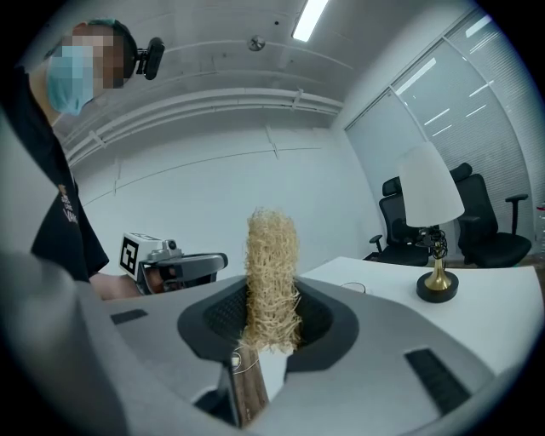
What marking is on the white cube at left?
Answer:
A black-and-white square tag
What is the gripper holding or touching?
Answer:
It is holding a tan, upright object with a rough, fibrous surface.
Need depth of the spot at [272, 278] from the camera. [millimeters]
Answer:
86 millimetres or so.
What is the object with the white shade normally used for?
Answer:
Giving light
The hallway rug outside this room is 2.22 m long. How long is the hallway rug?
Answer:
2.22 m
